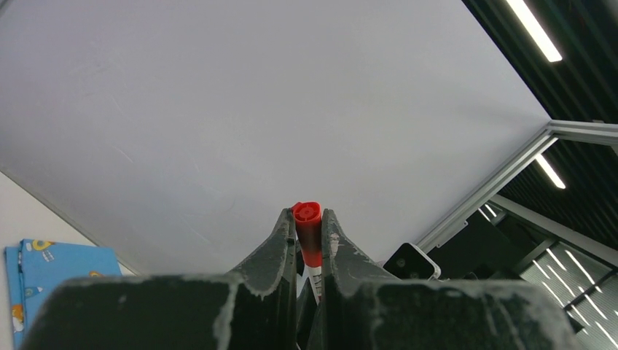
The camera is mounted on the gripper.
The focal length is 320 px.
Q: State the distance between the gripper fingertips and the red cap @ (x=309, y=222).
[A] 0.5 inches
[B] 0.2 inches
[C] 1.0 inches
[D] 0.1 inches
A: [C] 1.0 inches
